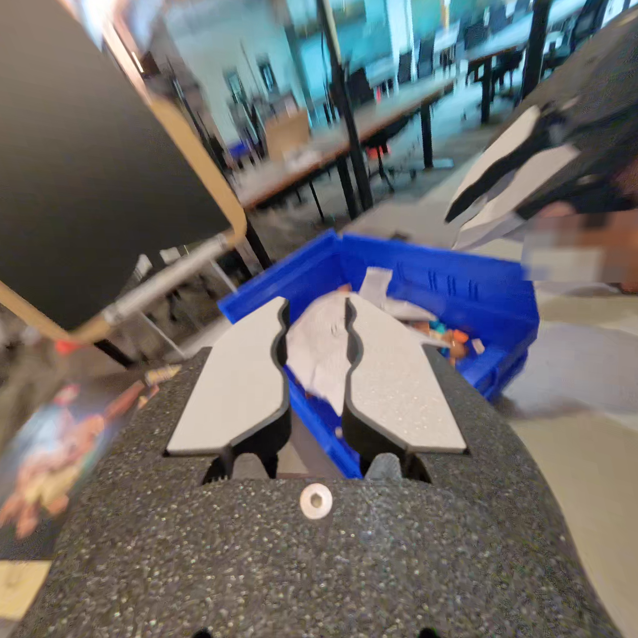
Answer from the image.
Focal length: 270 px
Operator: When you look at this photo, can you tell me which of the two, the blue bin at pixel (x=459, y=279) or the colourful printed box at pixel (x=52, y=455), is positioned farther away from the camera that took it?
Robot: the colourful printed box
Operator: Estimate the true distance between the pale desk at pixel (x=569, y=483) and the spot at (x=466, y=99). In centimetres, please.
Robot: Just about 611.4 cm.
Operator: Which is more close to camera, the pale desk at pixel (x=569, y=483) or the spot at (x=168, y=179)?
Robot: The pale desk at pixel (x=569, y=483) is closer.
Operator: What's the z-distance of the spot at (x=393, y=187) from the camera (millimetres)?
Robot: 2922 mm from the camera.
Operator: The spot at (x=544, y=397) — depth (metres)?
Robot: It's roughly 0.278 m from the lens.
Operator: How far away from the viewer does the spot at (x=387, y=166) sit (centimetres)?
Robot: That's 304.9 cm.
